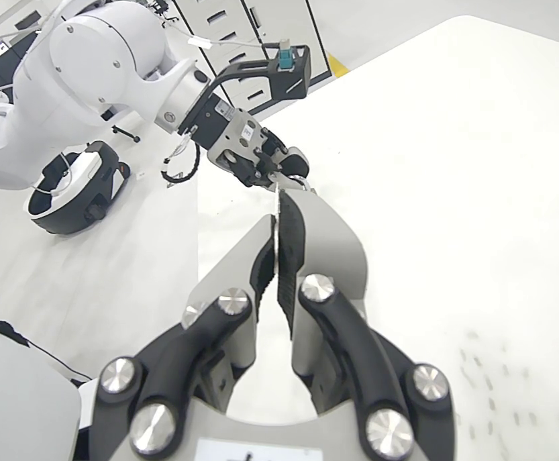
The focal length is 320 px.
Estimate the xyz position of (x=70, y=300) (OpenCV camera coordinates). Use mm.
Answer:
(-1171, 397, 1753)

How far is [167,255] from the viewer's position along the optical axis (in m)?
1.63

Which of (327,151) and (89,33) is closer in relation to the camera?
(89,33)

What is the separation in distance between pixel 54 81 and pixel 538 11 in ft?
8.32

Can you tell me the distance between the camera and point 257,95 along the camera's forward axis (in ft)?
6.60

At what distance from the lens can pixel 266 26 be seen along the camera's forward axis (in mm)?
1791

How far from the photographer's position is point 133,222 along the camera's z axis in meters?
1.99

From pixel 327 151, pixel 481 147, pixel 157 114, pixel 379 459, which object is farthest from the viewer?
pixel 327 151

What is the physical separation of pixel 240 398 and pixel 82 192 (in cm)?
209.7

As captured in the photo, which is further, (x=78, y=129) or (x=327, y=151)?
(x=327, y=151)

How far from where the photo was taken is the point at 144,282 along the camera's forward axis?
1.57 m

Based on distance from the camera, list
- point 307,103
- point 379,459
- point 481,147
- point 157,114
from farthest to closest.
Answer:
point 307,103, point 481,147, point 157,114, point 379,459

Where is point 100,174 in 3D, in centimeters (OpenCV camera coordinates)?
(-117.5, -38.2, 206.2)

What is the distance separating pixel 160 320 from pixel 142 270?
366mm

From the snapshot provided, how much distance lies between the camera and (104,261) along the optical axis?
1.85m

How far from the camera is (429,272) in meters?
0.31

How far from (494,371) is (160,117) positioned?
1.173ft

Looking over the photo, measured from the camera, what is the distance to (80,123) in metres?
0.31

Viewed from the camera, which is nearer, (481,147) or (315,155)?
(481,147)

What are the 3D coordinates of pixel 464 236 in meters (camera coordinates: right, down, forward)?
(0.178, 0.005, 0.312)

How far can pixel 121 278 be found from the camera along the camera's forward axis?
5.492ft

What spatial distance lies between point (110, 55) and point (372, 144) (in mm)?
345

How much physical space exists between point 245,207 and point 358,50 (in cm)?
234.3
